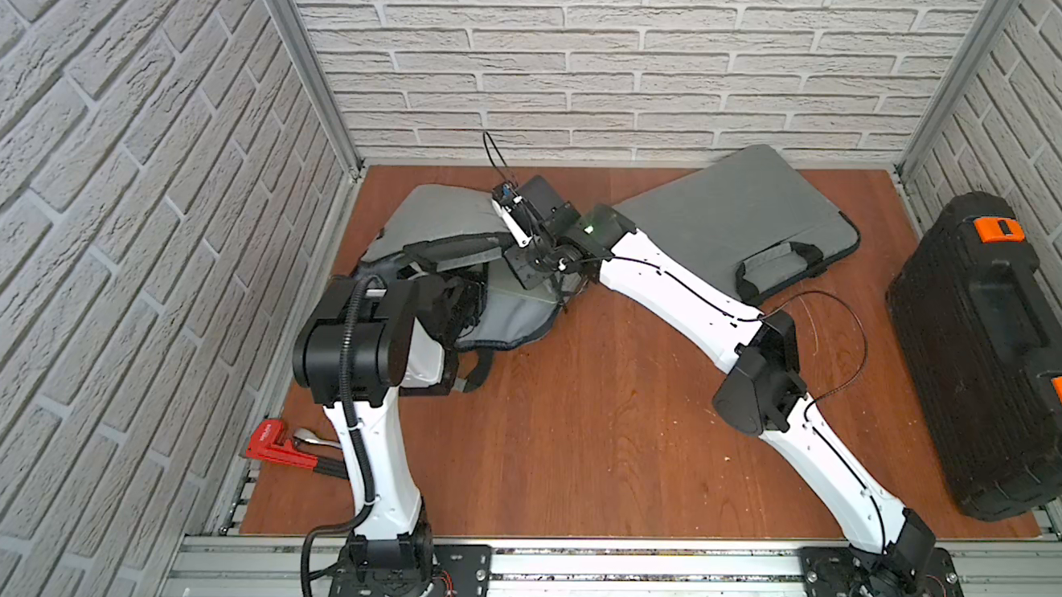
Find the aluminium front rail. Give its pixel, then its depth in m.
(214, 575), 0.768 m
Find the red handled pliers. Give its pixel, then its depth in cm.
(268, 440), 85.1 cm
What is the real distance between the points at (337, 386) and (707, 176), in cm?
82.6
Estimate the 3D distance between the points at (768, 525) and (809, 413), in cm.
26.7
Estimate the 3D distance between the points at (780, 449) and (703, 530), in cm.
23.7
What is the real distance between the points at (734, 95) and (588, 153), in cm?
32.4
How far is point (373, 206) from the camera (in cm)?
116.5
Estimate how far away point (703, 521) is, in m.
0.806
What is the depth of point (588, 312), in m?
1.015
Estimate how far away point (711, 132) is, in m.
1.218
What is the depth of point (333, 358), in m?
0.548
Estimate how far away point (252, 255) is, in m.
0.919
